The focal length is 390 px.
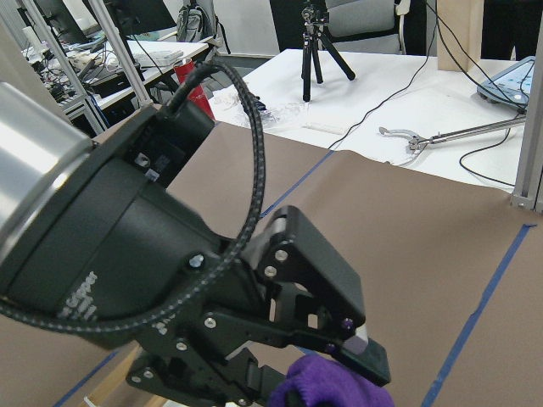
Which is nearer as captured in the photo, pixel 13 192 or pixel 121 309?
pixel 13 192

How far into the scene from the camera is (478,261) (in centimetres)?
56.1

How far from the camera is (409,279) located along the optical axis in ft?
1.868

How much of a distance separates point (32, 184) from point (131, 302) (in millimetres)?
68

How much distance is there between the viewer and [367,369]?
0.214 meters

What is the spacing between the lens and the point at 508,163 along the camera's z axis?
84.5cm

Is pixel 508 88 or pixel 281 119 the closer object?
pixel 508 88

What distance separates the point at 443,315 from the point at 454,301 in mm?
27

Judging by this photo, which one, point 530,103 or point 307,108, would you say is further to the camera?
point 307,108

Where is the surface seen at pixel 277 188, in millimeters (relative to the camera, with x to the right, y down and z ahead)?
(11, -28, 818)

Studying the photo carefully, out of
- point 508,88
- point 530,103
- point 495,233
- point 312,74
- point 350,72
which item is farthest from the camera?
point 312,74

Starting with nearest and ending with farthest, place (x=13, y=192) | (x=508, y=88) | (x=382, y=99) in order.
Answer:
1. (x=13, y=192)
2. (x=508, y=88)
3. (x=382, y=99)

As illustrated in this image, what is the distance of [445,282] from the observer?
55.1 cm

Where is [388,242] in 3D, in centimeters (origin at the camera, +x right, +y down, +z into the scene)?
(18.6, 6.6, 63.2)

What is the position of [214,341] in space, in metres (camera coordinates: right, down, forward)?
(-0.032, 0.076, 0.214)

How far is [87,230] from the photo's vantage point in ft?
0.578

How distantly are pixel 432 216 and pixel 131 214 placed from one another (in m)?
0.571

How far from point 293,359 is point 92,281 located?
0.400m

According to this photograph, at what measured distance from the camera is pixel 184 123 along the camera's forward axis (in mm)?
262

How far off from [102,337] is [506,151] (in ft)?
3.056

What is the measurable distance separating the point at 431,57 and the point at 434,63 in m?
0.050

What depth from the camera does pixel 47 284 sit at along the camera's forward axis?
6.83 inches

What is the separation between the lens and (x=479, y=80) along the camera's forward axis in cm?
111.1
